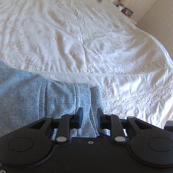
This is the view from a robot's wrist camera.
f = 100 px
Estimate how far from the lens the embroidered cream bedspread at 103,46 is.
Answer:
The embroidered cream bedspread at 103,46 is at a depth of 46.6cm.
Estimate how far from the lens the grey speckled pants at 23,95 is.
Answer:
The grey speckled pants at 23,95 is at a depth of 18.5cm.
Estimate how far from the lens the spot at 133,23 is.
Answer:
The spot at 133,23 is at a depth of 152.1cm.
Estimate how far from the lens the spot at 109,24 is.
Answer:
The spot at 109,24 is at a depth of 65.6cm.
Estimate how far from the lens the spot at 94,8 is.
Answer:
The spot at 94,8 is at a depth of 77.6cm.
